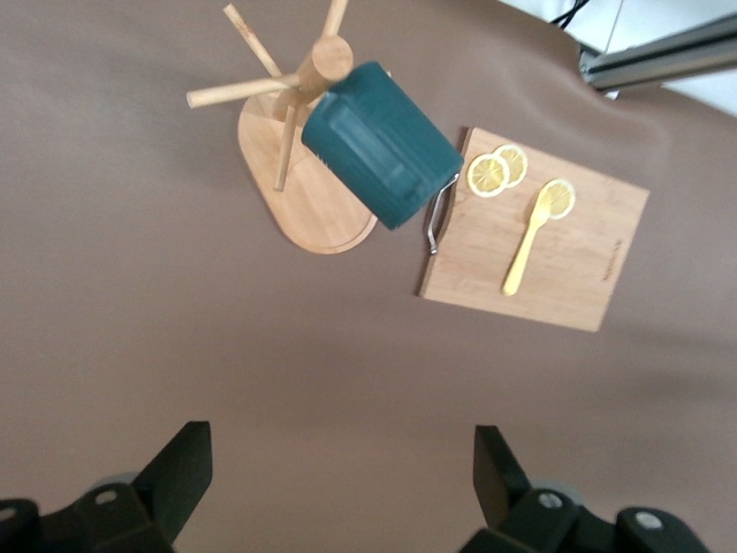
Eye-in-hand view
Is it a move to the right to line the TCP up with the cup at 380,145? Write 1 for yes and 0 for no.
1
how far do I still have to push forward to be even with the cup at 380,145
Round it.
About 0.10 m.
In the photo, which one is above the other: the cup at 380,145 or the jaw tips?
The cup at 380,145.
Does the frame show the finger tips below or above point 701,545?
Above.
